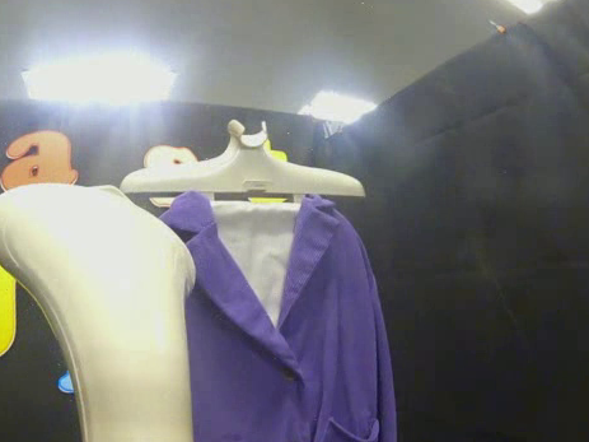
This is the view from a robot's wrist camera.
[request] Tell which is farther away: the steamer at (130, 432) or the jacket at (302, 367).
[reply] jacket
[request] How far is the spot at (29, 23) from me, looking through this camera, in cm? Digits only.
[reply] 190.1
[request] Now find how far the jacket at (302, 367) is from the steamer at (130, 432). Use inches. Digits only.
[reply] 17.7
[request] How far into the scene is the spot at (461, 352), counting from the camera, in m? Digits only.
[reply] 0.897
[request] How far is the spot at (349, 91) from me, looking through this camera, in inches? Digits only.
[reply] 143.3
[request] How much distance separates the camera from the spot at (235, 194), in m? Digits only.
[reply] 0.607
